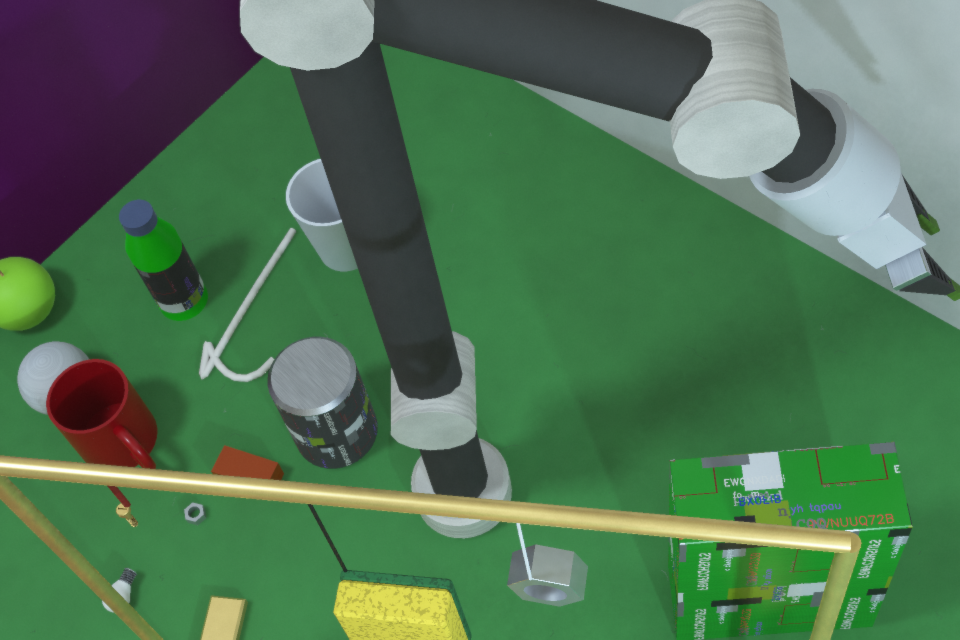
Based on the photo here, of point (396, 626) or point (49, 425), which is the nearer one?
point (396, 626)

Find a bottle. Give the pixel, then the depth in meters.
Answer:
(162, 262), 1.237 meters

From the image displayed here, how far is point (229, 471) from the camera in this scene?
1205 millimetres

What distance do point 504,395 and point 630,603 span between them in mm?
219

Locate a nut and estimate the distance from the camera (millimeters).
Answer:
(192, 509), 1212 millimeters

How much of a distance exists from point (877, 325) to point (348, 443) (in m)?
0.474

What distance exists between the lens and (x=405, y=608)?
0.800m

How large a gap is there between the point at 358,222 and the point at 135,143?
2.905 ft

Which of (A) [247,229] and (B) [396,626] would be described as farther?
(A) [247,229]

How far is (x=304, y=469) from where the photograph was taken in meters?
1.224

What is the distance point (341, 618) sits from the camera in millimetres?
808

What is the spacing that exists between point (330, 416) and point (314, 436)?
34 mm

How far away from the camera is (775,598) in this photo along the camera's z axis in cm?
103.3

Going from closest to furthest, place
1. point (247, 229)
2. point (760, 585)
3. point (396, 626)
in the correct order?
point (396, 626), point (760, 585), point (247, 229)

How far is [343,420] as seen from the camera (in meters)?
1.154

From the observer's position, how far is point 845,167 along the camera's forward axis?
2.441 feet

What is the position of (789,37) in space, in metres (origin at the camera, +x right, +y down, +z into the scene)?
(0.240, -0.219, 1.086)

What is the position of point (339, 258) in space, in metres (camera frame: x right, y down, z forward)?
(-0.130, -0.057, 1.301)

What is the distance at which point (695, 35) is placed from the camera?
692 millimetres
